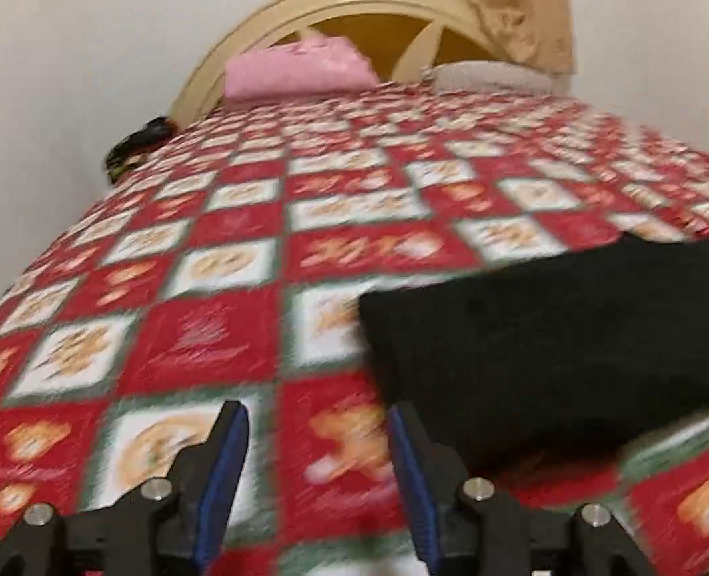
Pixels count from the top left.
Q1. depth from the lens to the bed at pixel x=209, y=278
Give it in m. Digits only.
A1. 0.305

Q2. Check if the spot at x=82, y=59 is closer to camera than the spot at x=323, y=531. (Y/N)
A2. N

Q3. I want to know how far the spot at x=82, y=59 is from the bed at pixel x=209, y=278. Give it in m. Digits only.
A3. 1.997

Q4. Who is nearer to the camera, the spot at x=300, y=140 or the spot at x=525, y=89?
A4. spot at x=300, y=140

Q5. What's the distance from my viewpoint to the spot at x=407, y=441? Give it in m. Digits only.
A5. 0.099

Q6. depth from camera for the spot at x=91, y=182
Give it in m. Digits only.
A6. 1.689

